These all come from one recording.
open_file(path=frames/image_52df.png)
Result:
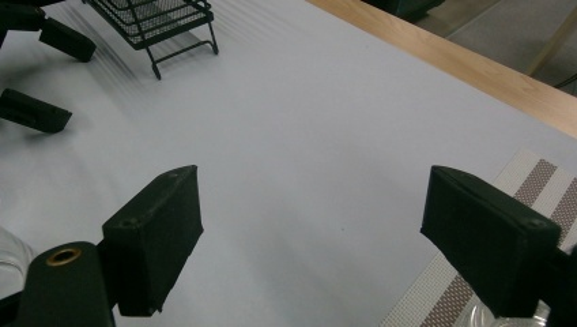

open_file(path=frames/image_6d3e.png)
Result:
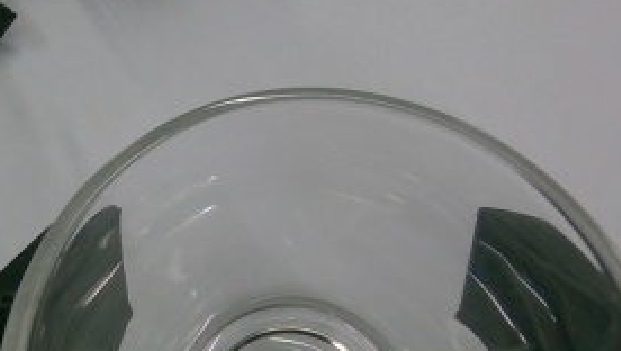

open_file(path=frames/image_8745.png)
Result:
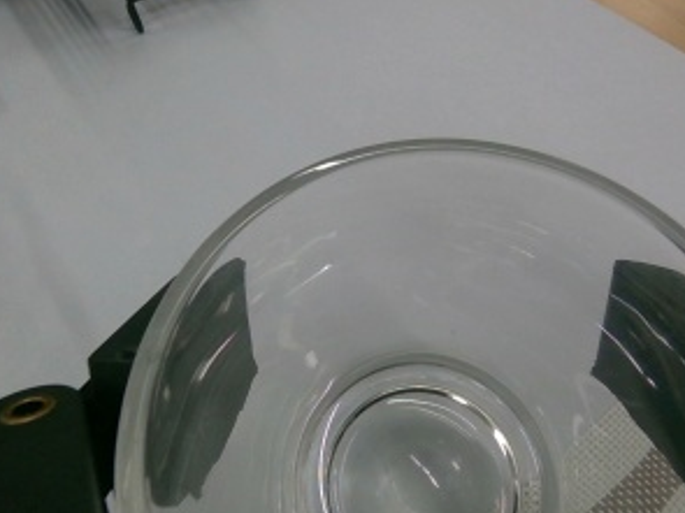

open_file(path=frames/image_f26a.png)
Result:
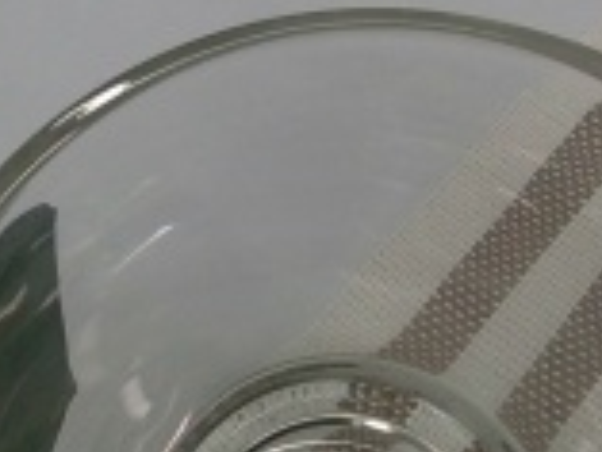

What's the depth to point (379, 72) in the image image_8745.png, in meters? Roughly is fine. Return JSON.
{"estimate_m": 0.23}
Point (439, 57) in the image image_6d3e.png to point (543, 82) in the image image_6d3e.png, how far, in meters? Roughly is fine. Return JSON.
{"estimate_m": 0.05}
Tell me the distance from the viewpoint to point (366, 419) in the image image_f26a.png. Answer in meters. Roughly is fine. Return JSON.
{"estimate_m": 0.14}
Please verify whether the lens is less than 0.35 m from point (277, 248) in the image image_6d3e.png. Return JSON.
{"estimate": true}
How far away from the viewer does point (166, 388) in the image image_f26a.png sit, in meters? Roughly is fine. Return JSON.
{"estimate_m": 0.14}
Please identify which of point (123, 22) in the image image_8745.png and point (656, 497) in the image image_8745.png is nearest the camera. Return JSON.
{"estimate": "point (656, 497) in the image image_8745.png"}
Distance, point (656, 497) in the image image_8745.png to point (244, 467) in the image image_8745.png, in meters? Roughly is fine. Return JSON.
{"estimate_m": 0.10}
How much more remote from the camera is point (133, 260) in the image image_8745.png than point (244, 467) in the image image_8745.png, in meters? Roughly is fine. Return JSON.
{"estimate_m": 0.07}
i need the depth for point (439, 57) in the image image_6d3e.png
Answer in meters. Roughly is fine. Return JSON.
{"estimate_m": 0.23}
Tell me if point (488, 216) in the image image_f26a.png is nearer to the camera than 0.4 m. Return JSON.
{"estimate": true}
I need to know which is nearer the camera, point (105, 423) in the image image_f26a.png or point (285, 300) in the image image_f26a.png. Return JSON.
{"estimate": "point (105, 423) in the image image_f26a.png"}
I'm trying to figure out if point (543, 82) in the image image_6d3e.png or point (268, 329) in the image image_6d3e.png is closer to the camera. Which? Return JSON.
{"estimate": "point (268, 329) in the image image_6d3e.png"}
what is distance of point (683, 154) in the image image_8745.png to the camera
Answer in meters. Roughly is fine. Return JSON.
{"estimate_m": 0.20}
